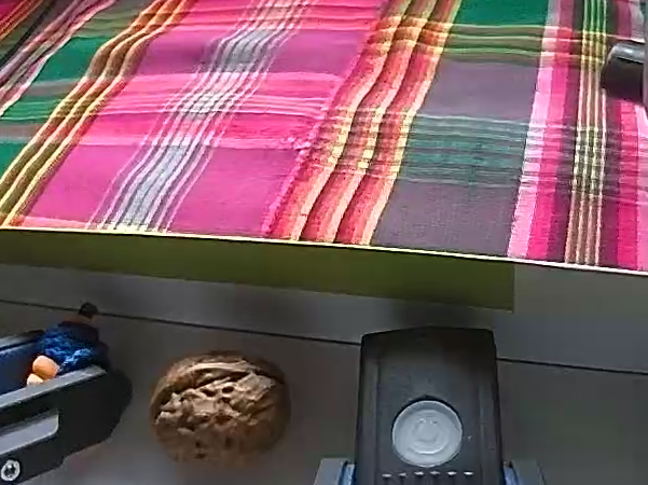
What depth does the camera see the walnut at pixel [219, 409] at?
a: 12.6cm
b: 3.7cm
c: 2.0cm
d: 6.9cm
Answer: a
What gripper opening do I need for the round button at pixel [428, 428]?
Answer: 1.2cm
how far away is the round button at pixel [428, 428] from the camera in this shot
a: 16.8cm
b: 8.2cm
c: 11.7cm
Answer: c
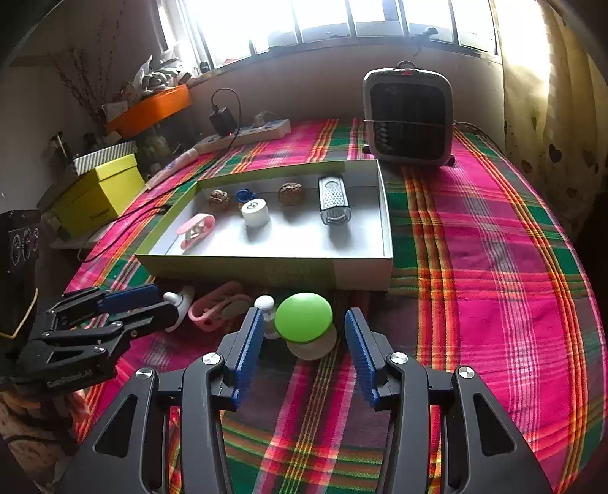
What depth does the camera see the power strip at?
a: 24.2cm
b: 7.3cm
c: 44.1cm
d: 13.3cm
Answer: c
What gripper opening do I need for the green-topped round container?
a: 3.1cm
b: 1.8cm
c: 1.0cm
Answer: a
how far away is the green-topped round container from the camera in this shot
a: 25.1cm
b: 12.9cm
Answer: b
